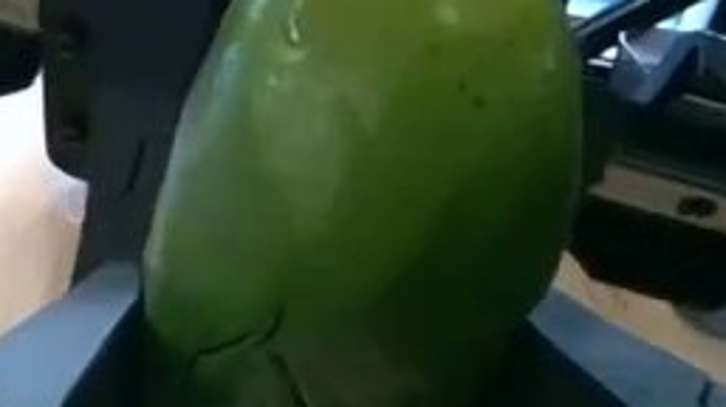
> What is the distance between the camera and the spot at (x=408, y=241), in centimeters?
roughly 7.6cm
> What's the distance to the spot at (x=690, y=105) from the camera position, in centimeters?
roughly 15.4cm
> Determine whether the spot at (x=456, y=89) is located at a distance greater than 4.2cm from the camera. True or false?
true
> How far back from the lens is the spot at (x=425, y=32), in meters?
roughly 0.073m
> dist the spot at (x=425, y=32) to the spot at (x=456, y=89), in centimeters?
roughly 0.5cm
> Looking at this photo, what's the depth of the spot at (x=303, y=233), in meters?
roughly 0.076m
